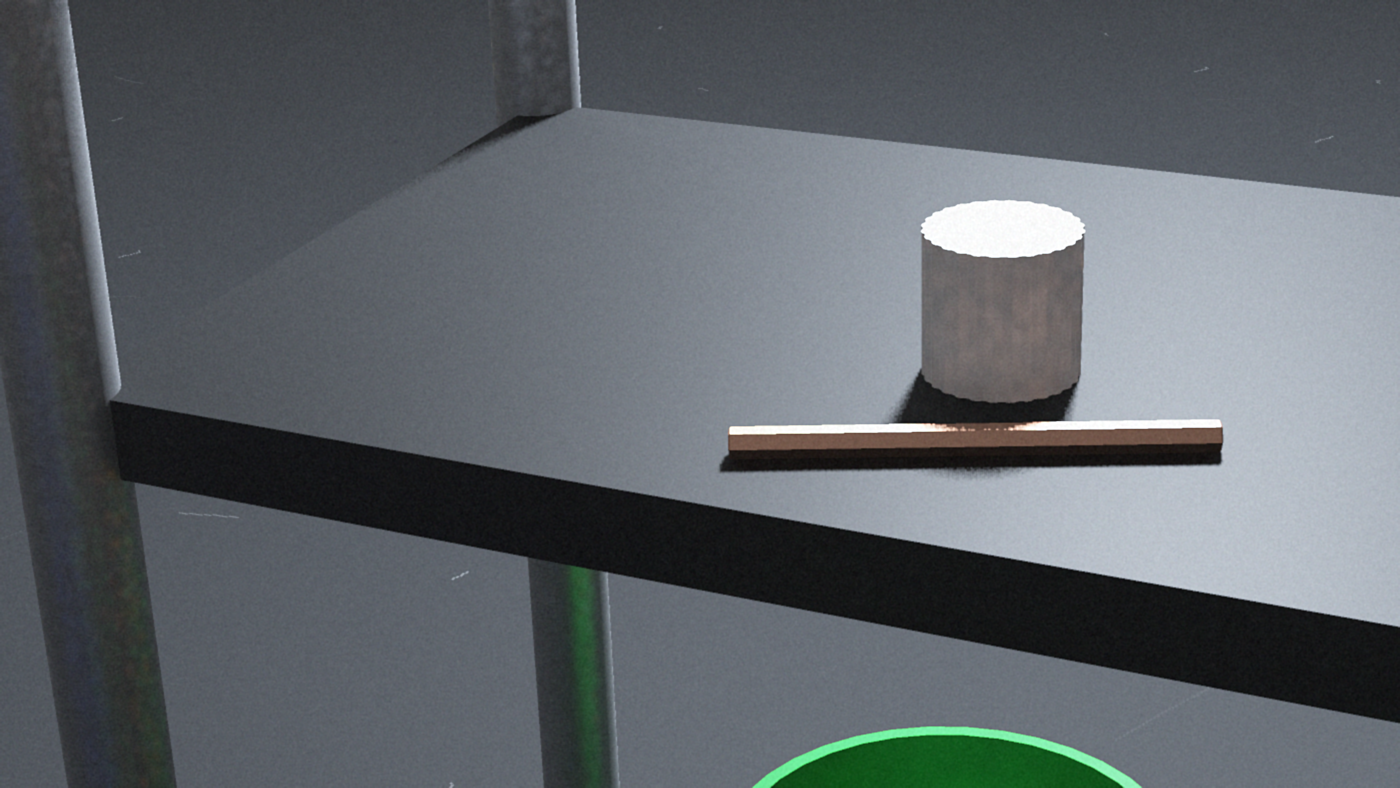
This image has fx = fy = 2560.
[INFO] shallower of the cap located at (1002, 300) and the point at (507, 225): cap located at (1002, 300)
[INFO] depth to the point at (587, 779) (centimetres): 62.8
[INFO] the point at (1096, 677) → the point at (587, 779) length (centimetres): 19.7
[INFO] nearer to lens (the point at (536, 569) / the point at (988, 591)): point at (988, 591)
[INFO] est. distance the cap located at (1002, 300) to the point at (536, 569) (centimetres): 22.8
